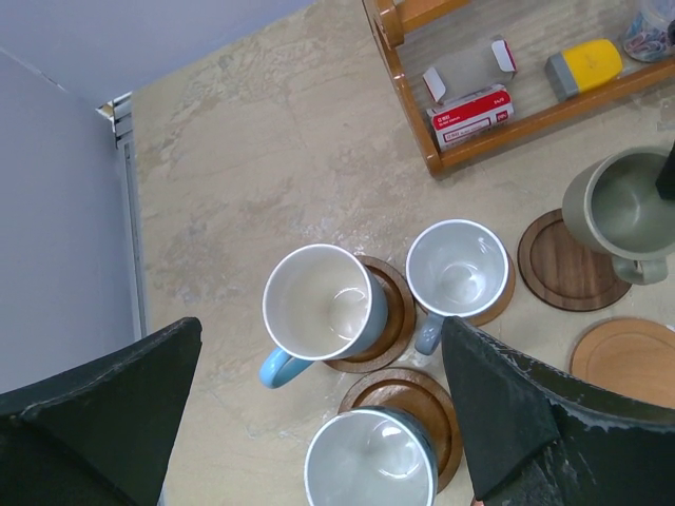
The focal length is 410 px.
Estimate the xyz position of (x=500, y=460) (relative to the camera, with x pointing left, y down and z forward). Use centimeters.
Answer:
(-3.6, 4.7, 9.4)

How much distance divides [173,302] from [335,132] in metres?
0.264

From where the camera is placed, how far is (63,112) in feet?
1.744

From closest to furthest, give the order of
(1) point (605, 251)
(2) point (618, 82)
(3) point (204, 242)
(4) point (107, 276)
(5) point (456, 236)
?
(1) point (605, 251) → (5) point (456, 236) → (2) point (618, 82) → (3) point (204, 242) → (4) point (107, 276)

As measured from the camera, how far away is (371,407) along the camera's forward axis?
272mm

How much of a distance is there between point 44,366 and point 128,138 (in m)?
0.323

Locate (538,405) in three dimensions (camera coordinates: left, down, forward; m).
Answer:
(-0.037, 0.028, 0.076)

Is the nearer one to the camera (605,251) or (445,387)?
(605,251)

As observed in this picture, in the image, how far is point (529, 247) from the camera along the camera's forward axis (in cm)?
35.3

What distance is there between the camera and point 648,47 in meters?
0.347

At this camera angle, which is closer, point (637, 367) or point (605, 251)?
point (605, 251)

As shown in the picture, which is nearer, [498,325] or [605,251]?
[605,251]

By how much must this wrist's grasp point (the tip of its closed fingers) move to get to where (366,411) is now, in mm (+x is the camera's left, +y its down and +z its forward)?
(-23, 74, 113)

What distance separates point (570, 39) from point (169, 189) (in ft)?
1.532

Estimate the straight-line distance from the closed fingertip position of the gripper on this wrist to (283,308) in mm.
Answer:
176

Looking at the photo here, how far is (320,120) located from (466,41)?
174 mm

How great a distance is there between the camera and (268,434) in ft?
1.291

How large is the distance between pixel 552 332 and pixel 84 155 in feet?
1.930

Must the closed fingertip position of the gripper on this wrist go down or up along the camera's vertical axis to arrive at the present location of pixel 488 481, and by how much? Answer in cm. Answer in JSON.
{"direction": "down", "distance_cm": 3.1}

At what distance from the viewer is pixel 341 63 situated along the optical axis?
1.542ft

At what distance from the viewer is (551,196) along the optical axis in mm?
363

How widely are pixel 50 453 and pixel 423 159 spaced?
0.371m

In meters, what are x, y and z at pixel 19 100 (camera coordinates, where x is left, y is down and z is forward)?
(0.379, -0.183, 0.475)

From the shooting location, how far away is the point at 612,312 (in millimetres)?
328

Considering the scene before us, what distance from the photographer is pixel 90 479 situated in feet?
0.266

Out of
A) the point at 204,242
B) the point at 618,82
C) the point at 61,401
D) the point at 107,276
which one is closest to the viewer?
the point at 61,401

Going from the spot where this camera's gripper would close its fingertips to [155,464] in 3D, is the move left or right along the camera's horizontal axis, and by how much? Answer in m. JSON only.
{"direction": "left", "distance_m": 0.043}
